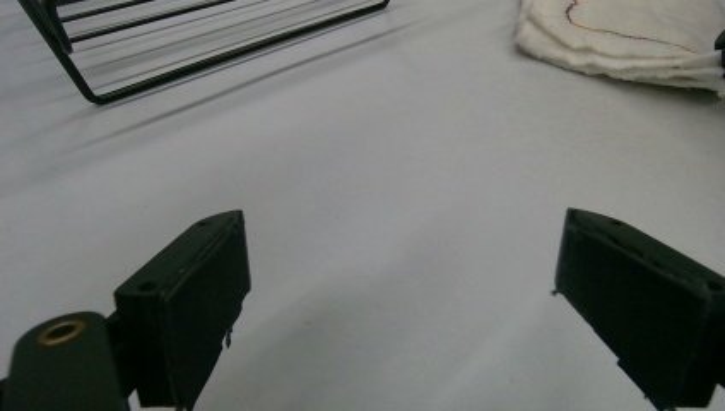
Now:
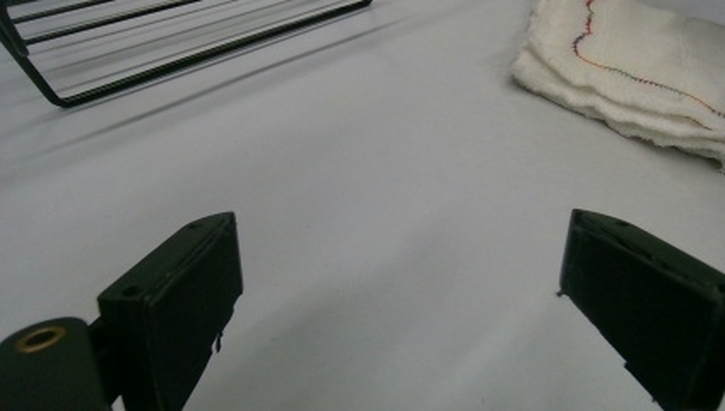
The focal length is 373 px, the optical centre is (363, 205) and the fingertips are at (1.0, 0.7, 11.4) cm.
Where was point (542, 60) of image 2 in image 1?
[544, 29]
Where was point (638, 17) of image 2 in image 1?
out of view
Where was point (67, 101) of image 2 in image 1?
[102, 98]
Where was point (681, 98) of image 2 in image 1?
[669, 47]
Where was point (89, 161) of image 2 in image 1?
[123, 155]
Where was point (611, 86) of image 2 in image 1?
[606, 44]
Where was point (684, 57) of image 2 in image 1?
[661, 17]
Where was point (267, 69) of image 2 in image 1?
[288, 69]
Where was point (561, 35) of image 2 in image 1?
[554, 6]
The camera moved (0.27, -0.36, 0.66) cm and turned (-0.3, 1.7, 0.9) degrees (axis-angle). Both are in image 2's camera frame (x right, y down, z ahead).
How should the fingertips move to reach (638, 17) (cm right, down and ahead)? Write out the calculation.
Match in image 1: out of view, so can't triangulate
Estimated depth ≈ 25.4 cm
Right of the camera ≈ 19.0 cm
Down from the camera ≈ -12.9 cm
From the fingertips = (right, down, depth) − fingertips = (19.0, -12.9, 25.4) − (1.0, 0.7, 11.4) = (18.0, -13.6, 14.0) cm
Between the fingers? no
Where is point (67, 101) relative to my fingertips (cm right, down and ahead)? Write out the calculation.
Match in image 1: (102, 98)
Lens distortion: small
Corrected for the turn = (102, 98) rotated by (0.3, -1.7, -0.9) degrees = (83, 98)
Parallax in x = 83 − 67 = 16 px
Pixels from centre = 83 − 363 = -280 px
Depth = (focal length × move right − pixels from centre × move ahead) ÷ parallax = (373 × 0.27 − (-280) × 0.66) ÷ 16 = (100.71 − (-184.8)) ÷ 16 = 285.51 ÷ 16 = 17.8 cm
Right of the camera ≈ -14.3 cm
Down from the camera ≈ -5.1 cm
From the fingertips = (right, down, depth) − fingertips = (-14.3, -5.1, 17.8) − (1.0, 0.7, 11.4) = (-15.3, -5.8, 6.4) cm
Between the fingers? no
